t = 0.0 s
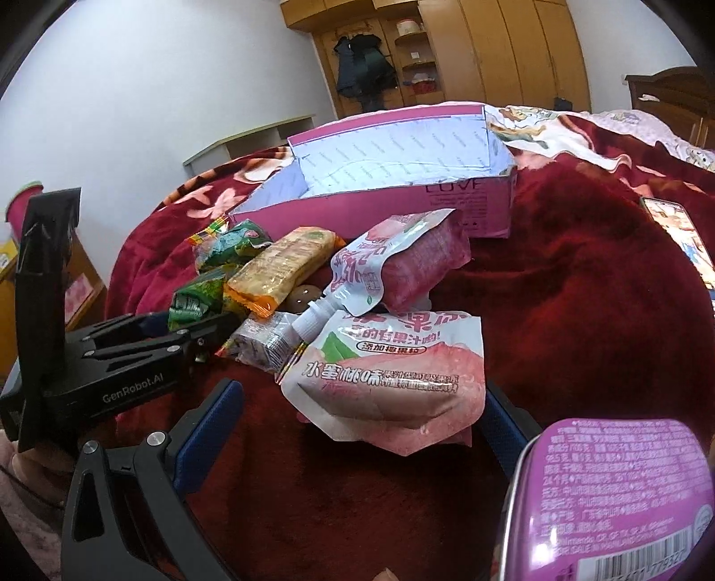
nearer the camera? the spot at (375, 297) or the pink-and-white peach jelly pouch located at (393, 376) pink-and-white peach jelly pouch located at (393, 376)
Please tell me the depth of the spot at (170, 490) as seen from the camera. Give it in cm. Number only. 4.2
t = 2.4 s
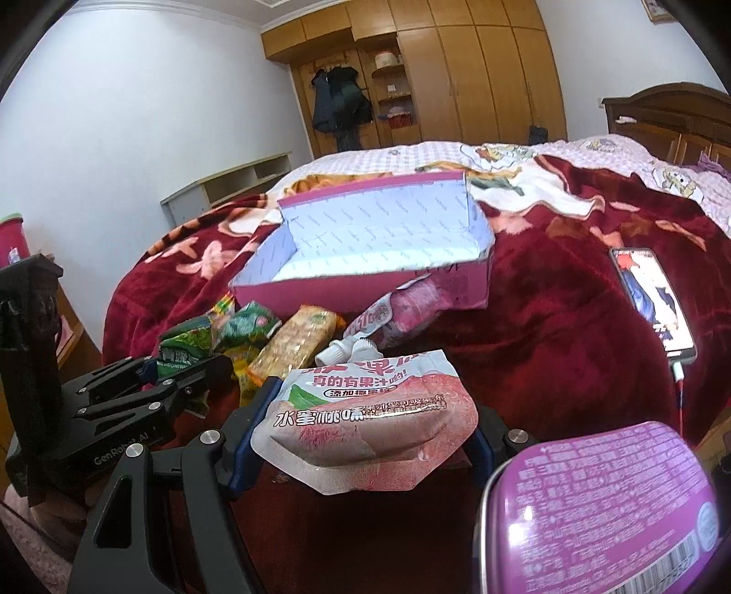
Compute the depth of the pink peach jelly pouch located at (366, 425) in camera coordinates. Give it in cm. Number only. 8.1
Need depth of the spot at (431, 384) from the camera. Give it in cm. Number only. 9.3
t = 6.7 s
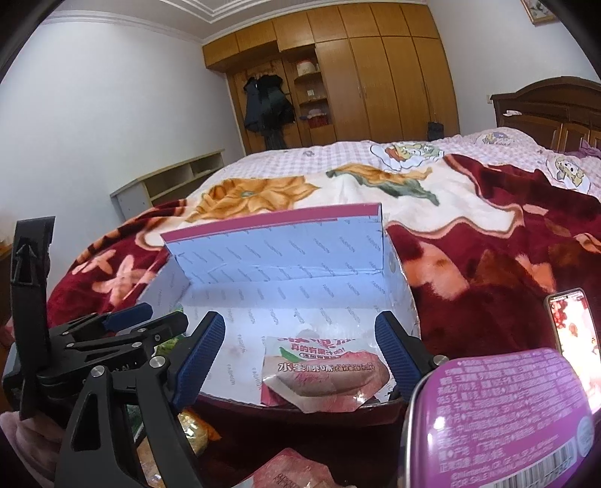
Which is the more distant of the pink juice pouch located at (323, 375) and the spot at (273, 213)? spot at (273, 213)
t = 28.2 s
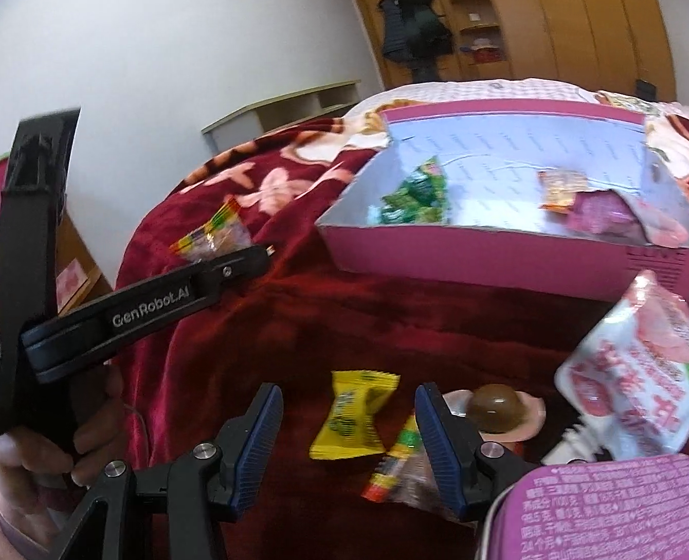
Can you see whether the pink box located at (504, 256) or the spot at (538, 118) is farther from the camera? spot at (538, 118)
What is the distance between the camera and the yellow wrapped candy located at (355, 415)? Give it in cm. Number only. 13.1
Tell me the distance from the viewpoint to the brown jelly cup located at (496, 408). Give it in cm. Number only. 11.3
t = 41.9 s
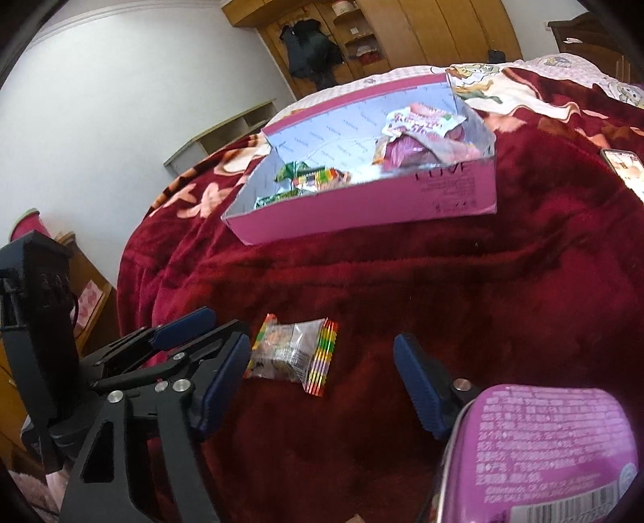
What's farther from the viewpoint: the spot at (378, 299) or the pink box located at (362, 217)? pink box located at (362, 217)
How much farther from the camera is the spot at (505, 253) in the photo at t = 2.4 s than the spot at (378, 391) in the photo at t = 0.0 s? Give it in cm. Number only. 18.3
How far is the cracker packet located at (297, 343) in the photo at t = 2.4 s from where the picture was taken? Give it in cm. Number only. 21.5
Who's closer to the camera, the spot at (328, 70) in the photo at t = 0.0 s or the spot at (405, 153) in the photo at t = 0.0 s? spot at (405, 153) in the photo at t = 0.0 s
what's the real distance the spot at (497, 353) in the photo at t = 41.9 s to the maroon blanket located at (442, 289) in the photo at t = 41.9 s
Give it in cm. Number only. 5.3
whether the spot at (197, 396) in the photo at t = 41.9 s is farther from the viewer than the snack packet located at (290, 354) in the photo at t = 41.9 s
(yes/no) no
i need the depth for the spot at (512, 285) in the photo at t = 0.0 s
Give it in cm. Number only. 15.0
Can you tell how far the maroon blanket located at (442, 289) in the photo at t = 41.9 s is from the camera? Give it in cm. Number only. 14.0
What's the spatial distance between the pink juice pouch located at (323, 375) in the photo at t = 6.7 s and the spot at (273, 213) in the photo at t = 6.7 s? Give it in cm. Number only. 16.1
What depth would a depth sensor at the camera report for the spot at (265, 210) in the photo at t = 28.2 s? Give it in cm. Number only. 39.7
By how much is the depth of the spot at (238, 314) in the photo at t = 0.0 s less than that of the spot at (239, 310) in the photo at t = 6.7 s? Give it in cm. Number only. 8.2
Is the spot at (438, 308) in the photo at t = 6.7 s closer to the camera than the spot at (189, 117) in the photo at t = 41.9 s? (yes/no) yes
